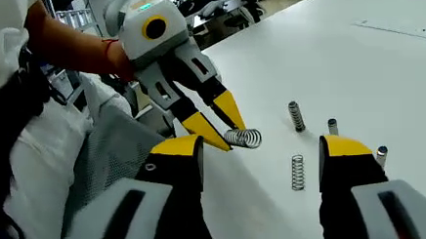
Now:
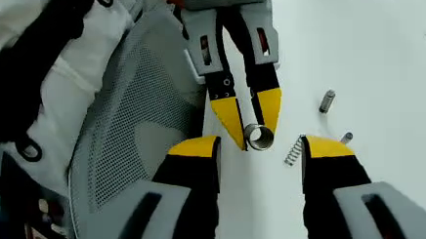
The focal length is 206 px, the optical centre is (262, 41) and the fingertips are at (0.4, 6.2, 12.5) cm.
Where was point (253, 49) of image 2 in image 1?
[196, 75]
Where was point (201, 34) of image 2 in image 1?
[155, 82]
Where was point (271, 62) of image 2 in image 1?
[212, 76]
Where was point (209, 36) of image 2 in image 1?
[161, 81]
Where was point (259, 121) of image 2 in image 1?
[230, 125]
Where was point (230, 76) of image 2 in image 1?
[188, 99]
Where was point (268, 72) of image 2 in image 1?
[215, 86]
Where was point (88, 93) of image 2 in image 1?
[59, 175]
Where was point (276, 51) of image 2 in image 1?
[212, 68]
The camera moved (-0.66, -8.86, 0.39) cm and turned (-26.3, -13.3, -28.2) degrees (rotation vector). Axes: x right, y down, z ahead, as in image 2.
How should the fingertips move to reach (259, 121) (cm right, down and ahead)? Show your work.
Match in image 1: (230, 125)
Lens distortion: small
Without the rotation = (230, 125) rotated by (26.3, 13.3, 28.2) degrees = (267, 17)
Disparity in y = 17 - 121 = -104 px
Pixels from centre = 17 - 41 = -24 px
Depth = (focal length * move down - pixels from centre * move ahead) / disparity = (206 * (-8.86) - (-24) * 0.39) / (-104) = (-1825.16 - (-9.36)) / (-104) = -1815.8 / (-104) = 17.5 cm
Right of the camera ≈ -0.3 cm
Down from the camera ≈ 7.1 cm
From the fingertips = (right, down, depth) - fingertips = (-0.3, 7.1, 17.5) - (0.4, 6.2, 12.5) = (-0.7, 0.9, 5.0) cm
Between the fingers? no
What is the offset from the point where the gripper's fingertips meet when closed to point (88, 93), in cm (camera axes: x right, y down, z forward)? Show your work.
Match in image 1: (59, 175)
Lens distortion: large, but it has little effect on this depth
Without the rotation = (59, 175) rotated by (26.3, 13.3, 28.2) degrees = (136, -15)
Disparity in y = -15 - 93 = -108 px
Pixels from centre = -15 - 41 = -56 px
Depth = (focal length * move down - pixels from centre * move ahead) / disparity = (206 * (-8.86) - (-56) * 0.39) / (-108) = (-1825.16 - (-21.84)) / (-108) = -1803.32 / (-108) = 16.7 cm
Right of the camera ≈ -19.8 cm
Down from the camera ≈ 5.9 cm
From the fingertips = (right, down, depth) - fingertips = (-19.8, 5.9, 16.7) - (0.4, 6.2, 12.5) = (-20.2, -0.3, 4.2) cm
Between the fingers? no
